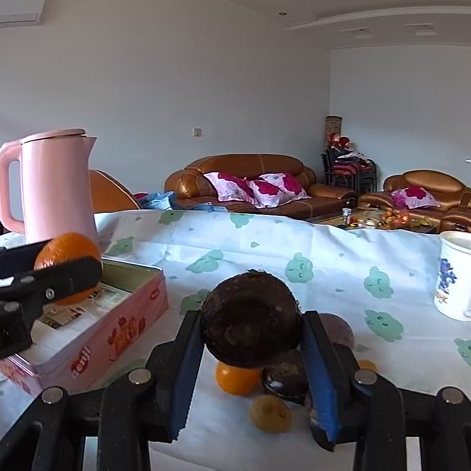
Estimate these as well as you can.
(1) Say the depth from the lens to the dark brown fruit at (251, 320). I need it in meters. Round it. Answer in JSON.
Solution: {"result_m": 0.11}
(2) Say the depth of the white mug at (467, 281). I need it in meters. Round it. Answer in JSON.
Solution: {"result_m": 0.29}
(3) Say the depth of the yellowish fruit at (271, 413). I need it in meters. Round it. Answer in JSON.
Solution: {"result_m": 0.18}
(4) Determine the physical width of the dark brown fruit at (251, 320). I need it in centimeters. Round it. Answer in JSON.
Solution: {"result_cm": 4}
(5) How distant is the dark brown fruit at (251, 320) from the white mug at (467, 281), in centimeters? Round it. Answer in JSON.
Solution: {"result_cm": 32}
